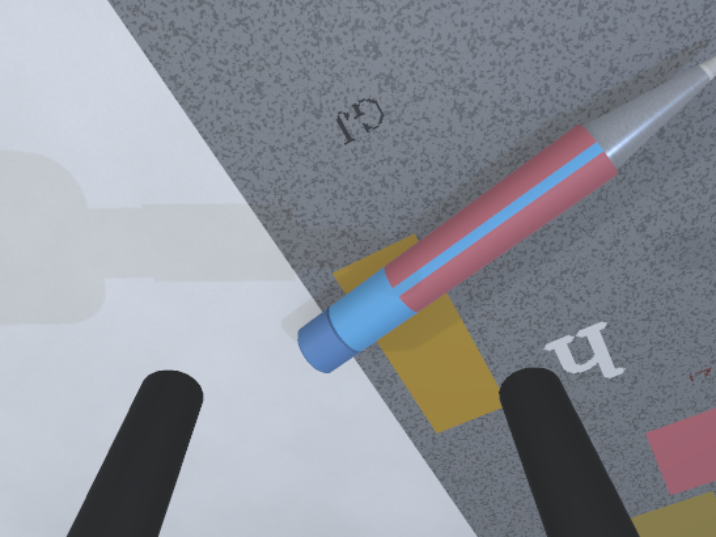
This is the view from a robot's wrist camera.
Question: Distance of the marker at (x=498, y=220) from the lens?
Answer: 6.1 inches.

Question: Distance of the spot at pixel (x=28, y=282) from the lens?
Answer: 7.1 inches.

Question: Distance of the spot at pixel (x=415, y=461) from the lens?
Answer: 8.8 inches.

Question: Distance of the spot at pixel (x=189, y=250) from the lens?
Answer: 6.9 inches.

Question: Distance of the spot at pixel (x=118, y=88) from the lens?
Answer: 5.9 inches.

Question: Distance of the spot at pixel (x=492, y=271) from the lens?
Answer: 7.2 inches.

